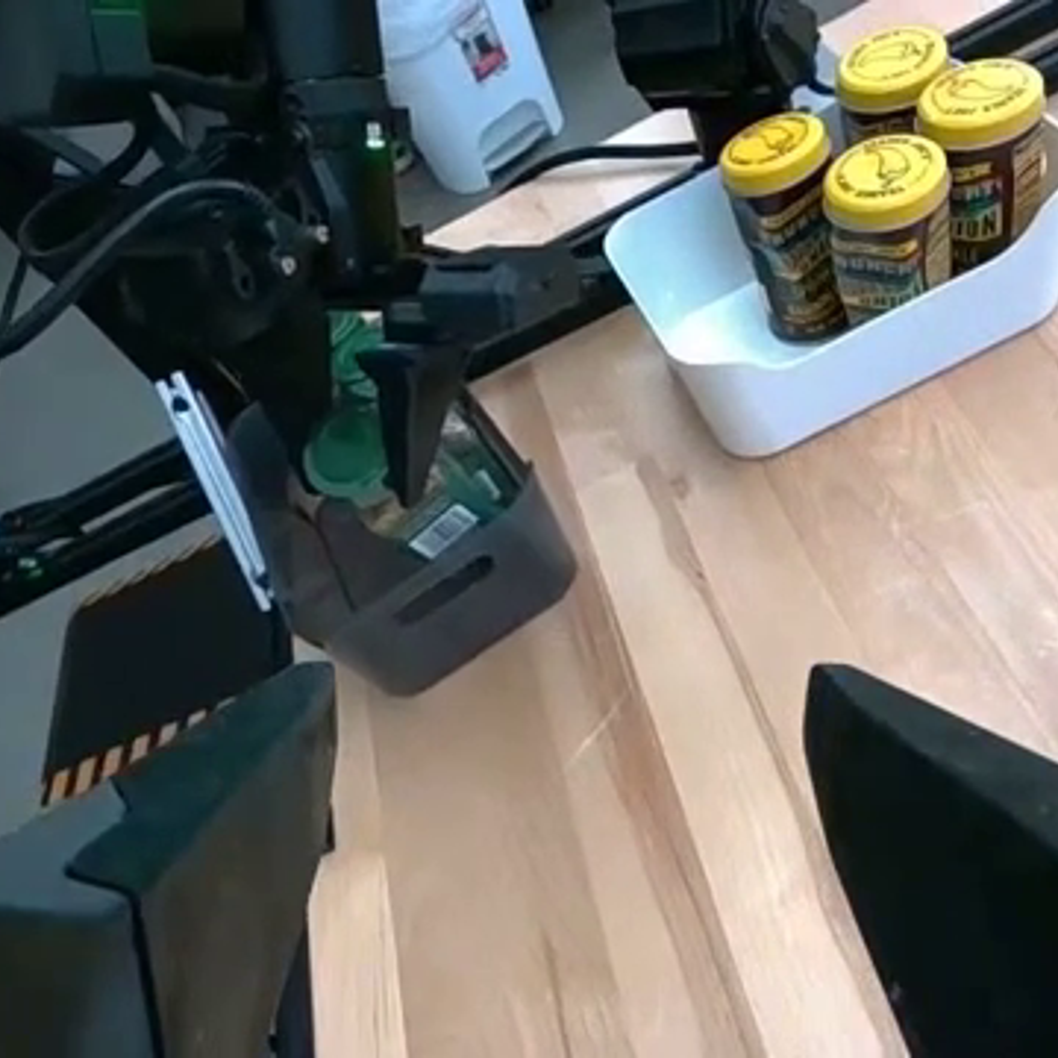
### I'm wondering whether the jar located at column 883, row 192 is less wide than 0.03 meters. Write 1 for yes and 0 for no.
0

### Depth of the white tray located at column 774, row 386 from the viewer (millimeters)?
441 millimeters.

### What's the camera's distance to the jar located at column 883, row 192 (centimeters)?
39.3 centimeters.

